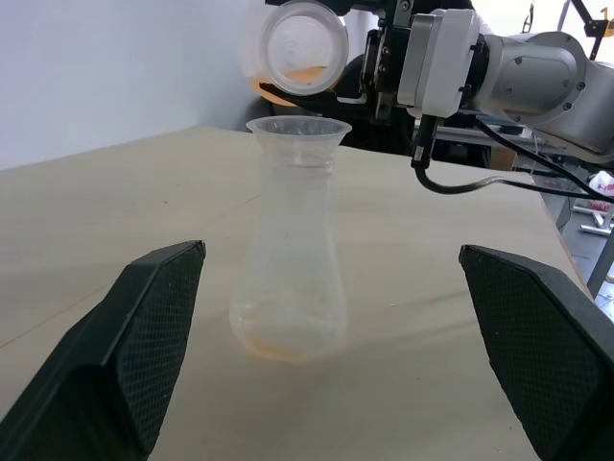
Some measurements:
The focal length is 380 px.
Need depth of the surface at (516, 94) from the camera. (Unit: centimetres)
24.8cm
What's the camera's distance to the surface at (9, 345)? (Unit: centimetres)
26.4cm
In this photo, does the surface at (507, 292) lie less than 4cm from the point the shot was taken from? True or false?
false
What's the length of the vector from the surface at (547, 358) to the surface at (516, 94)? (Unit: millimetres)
235mm
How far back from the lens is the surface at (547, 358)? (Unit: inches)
2.6in
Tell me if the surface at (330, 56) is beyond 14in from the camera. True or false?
false
